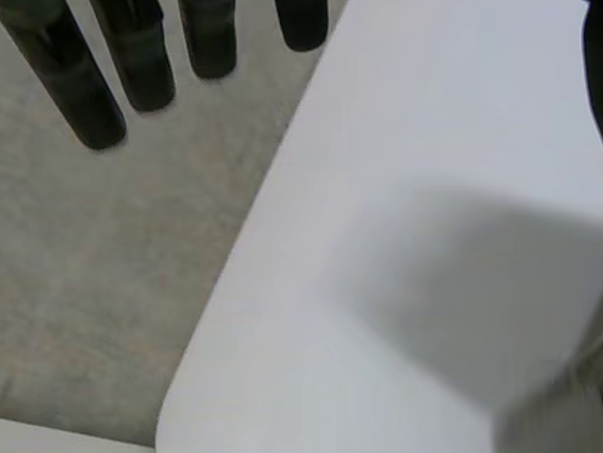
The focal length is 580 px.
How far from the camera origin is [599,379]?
22.5cm

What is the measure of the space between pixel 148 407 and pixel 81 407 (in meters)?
0.062

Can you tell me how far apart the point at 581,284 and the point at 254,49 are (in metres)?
0.371

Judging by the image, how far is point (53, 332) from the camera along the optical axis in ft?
1.697

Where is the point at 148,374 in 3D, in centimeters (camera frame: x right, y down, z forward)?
(-15.0, 14.5, 56.1)

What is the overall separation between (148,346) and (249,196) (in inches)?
6.83

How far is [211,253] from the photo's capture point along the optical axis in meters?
0.556

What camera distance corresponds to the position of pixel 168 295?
550mm

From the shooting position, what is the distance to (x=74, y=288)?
516 millimetres

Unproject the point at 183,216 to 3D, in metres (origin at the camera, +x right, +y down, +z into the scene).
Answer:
(-0.108, -0.009, 0.539)

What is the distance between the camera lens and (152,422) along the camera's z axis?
571mm

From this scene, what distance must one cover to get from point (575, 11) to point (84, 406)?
509mm

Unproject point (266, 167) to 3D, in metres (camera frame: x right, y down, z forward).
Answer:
(-0.033, -0.055, 0.555)

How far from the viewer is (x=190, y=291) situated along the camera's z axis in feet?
1.829

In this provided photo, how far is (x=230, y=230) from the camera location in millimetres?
557

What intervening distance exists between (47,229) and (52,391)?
154mm

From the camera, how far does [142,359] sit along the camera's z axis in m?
0.555

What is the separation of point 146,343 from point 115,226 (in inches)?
4.66
